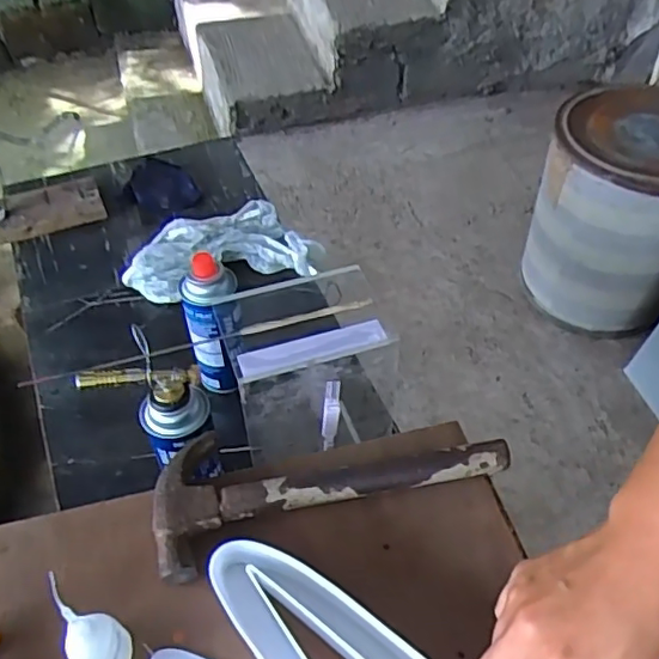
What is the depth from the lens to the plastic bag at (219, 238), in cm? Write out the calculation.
Edges: (121, 282), (319, 243)
Physical size parallel to the image plane ≈ 30.1 cm
Apparent size = sqrt((319 - 121)^2 + (282 - 243)^2) = 202 px
Focal length ≈ 670 px
Distance = focal length * physical size / apparent size = 670 * 30.1 / 202 = 99.8 cm
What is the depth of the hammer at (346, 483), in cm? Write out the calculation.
Edges: (158, 570), (508, 444)
Physical size parallel to the image plane ≈ 31.2 cm
Apparent size = sqrt((508 - 158)^2 + (570 - 444)^2) = 372 px
Distance = focal length * physical size / apparent size = 670 * 31.2 / 372 = 56.2 cm
